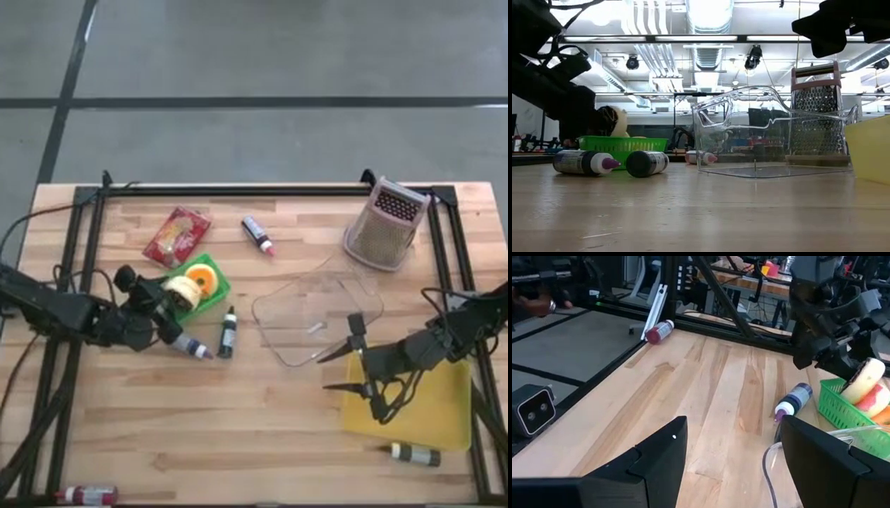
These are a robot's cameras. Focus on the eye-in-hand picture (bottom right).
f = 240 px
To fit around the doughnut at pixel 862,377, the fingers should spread 3.1 cm.
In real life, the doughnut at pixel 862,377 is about 7.7 cm long.
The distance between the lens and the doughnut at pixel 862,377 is 35.2 cm.
